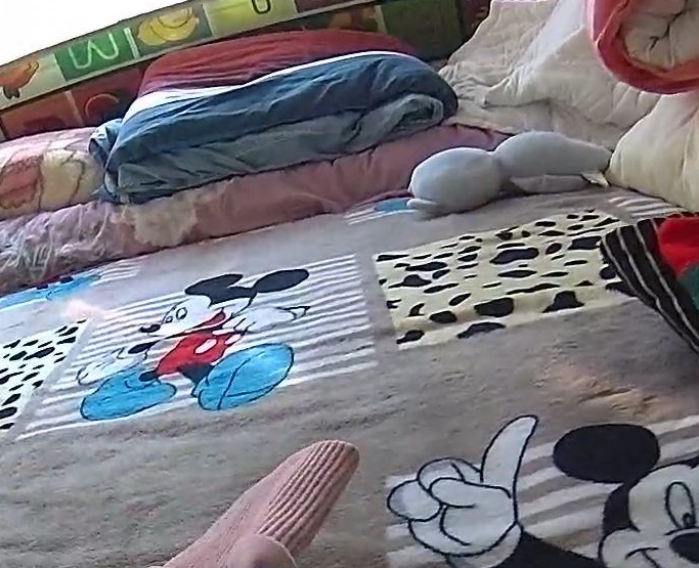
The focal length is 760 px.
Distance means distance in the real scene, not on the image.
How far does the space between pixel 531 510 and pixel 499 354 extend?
18.0 centimetres

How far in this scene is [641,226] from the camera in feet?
1.516

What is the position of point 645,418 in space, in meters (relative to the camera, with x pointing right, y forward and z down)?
(0.169, 0.404, 0.070)

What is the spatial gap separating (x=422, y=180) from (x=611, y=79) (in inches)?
13.61

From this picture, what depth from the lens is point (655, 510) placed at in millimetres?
327

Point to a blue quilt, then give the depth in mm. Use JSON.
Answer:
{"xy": [281, 125], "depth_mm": 1171}

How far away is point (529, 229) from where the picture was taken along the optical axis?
792mm

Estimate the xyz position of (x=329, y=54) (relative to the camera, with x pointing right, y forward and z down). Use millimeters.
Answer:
(-29, 1398, -434)

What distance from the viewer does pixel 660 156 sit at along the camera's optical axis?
78.8 cm

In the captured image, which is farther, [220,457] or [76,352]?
[76,352]

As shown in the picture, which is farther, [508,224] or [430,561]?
[508,224]

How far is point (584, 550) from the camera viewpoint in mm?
314

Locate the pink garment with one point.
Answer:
[252, 535]

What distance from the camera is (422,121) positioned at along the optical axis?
1.156 metres

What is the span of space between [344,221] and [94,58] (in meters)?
0.830

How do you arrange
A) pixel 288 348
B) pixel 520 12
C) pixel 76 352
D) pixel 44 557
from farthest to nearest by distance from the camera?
1. pixel 520 12
2. pixel 76 352
3. pixel 288 348
4. pixel 44 557

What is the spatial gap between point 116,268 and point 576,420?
0.832 meters

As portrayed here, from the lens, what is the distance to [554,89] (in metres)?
1.083

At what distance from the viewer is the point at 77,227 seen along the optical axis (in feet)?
3.849

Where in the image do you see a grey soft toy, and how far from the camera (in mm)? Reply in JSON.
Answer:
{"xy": [497, 167], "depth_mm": 940}
